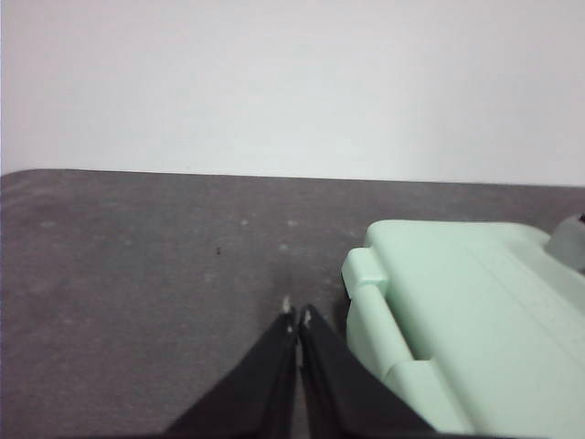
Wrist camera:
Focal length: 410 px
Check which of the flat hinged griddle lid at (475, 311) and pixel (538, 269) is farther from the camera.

pixel (538, 269)

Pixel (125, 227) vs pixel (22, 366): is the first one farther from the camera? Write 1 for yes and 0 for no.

1

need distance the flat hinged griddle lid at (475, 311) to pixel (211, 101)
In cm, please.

53.2

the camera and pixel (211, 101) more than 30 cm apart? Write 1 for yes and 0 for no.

1

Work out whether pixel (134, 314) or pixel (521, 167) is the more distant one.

pixel (521, 167)

